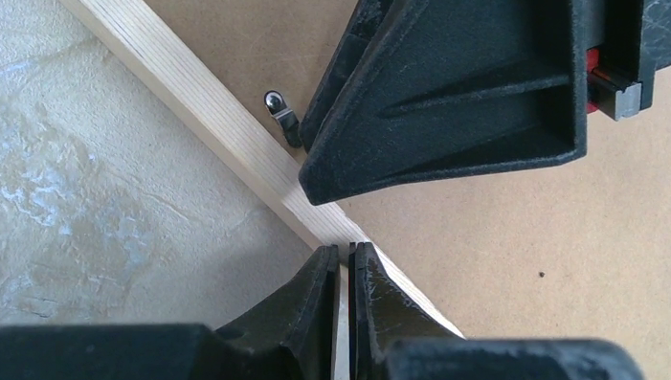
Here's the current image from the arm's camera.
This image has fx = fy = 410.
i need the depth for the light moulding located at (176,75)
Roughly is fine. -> 132 mm
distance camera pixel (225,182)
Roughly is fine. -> 154 mm
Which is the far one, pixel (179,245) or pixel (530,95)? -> pixel (179,245)
